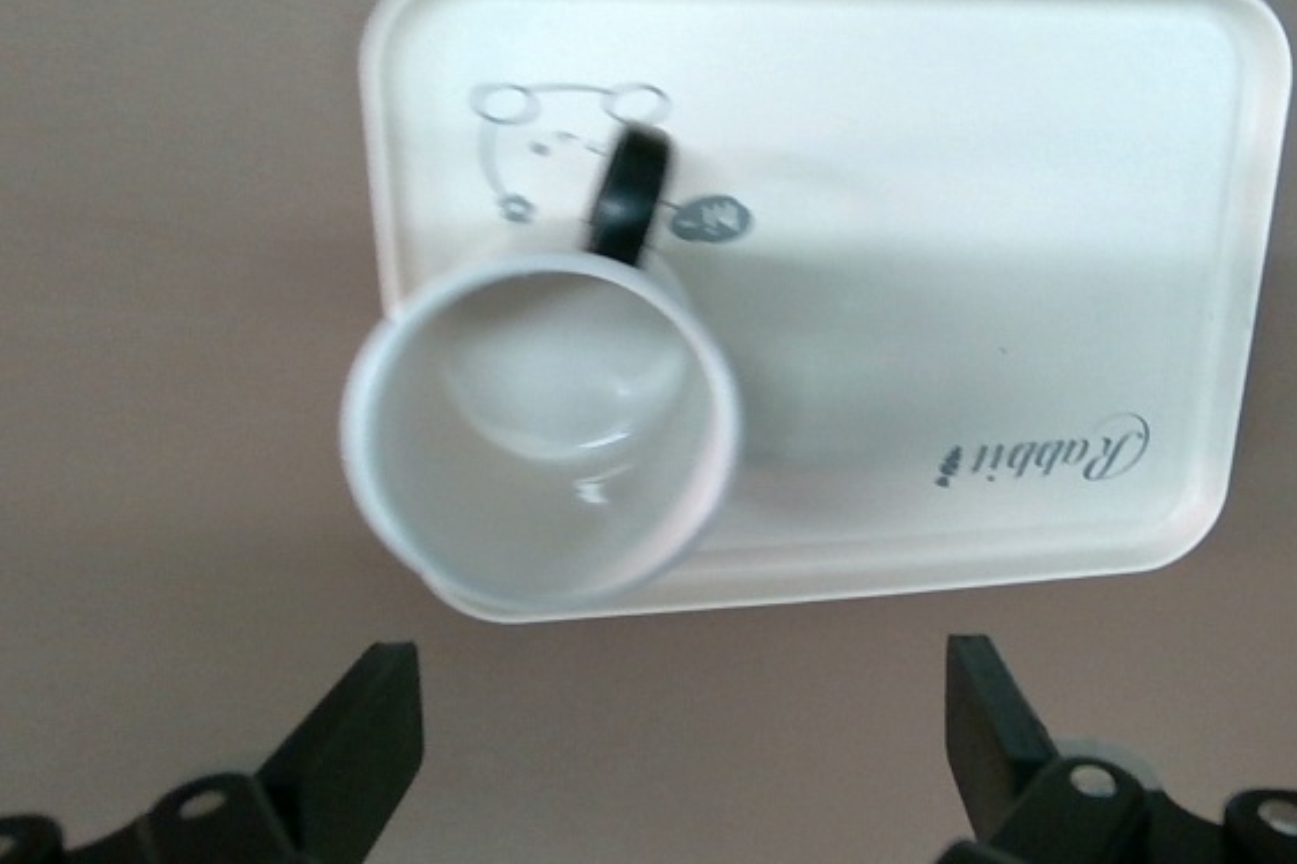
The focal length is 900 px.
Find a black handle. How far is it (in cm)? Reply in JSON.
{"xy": [627, 201], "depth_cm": 22.3}
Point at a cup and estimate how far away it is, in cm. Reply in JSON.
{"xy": [544, 413], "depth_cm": 30.5}
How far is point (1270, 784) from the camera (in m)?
0.406
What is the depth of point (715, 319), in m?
0.309
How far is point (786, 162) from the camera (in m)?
0.299
